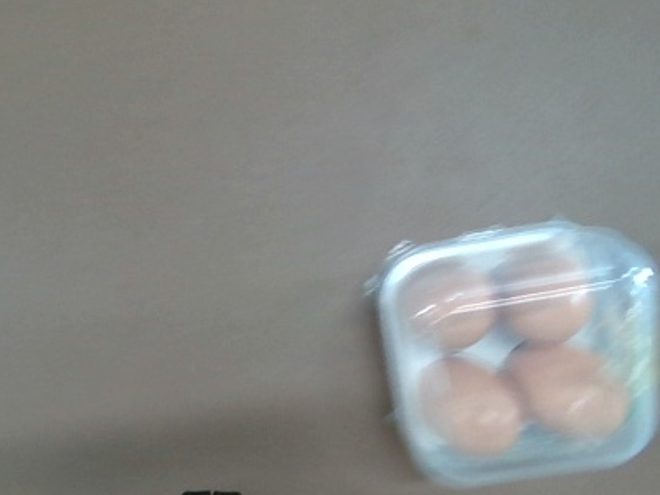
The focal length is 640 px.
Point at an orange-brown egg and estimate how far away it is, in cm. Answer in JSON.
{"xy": [451, 297], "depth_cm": 27.9}
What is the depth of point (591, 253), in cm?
30.9
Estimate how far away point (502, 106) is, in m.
0.32
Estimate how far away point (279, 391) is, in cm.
33.5
